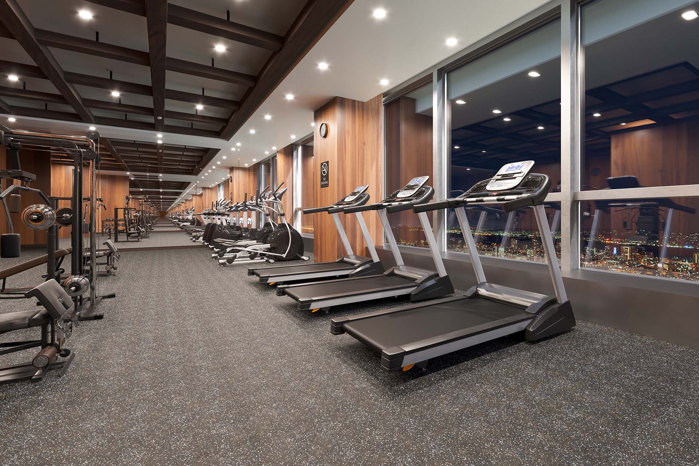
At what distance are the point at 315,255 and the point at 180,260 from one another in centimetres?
272

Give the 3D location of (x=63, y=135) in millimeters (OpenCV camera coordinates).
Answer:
(-2422, -822, 2740)

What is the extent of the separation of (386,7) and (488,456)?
3.74m

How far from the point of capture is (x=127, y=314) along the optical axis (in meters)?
2.97

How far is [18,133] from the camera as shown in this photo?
246 centimetres

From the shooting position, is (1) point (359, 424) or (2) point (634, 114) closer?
(1) point (359, 424)

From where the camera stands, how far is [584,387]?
174 centimetres

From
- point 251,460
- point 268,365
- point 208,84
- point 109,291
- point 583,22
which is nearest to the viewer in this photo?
point 251,460

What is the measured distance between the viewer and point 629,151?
117 inches

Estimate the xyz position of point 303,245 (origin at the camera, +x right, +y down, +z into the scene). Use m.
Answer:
(-0.93, 0.25, 6.48)

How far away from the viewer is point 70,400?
1607 millimetres

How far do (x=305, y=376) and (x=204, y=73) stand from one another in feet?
16.1

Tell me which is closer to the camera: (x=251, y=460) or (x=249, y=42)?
(x=251, y=460)

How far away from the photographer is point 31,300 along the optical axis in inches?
135

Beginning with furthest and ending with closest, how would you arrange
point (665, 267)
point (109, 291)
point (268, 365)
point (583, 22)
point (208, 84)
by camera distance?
1. point (208, 84)
2. point (109, 291)
3. point (583, 22)
4. point (665, 267)
5. point (268, 365)

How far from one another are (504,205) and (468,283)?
1774mm

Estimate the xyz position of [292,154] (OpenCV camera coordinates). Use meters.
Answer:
(-1.65, -2.29, 9.43)

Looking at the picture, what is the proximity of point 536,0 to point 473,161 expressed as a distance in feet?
6.08

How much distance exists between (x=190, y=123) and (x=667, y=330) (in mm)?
8908

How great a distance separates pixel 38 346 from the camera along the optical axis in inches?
71.2

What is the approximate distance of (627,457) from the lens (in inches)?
48.9

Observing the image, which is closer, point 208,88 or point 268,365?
point 268,365

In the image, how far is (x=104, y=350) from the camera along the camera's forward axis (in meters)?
2.21
